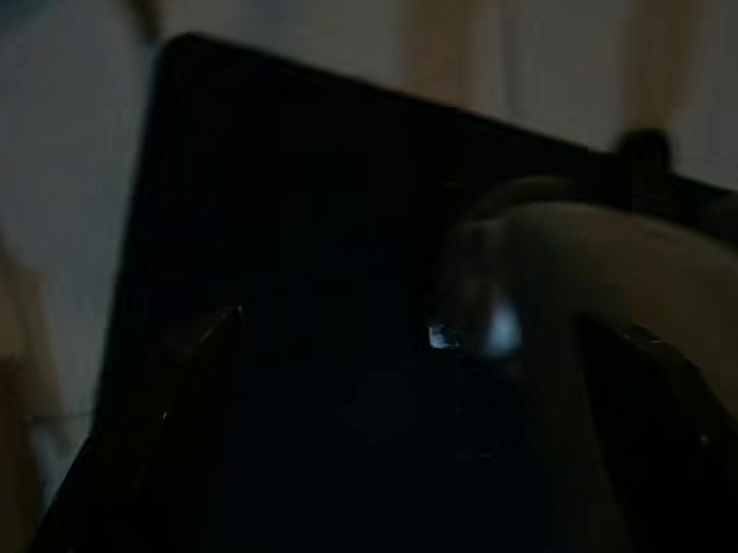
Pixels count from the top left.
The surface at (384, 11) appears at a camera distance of 20.4 inches.
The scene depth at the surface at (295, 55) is 20.3 inches.
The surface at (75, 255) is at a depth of 20.6 inches.
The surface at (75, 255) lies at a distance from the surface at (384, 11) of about 14.7 inches.
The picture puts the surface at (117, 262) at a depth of 20.9 inches.
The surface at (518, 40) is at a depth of 21.3 inches.
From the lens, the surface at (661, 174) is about 23.7 inches away.
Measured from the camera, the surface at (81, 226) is 20.5 inches away.
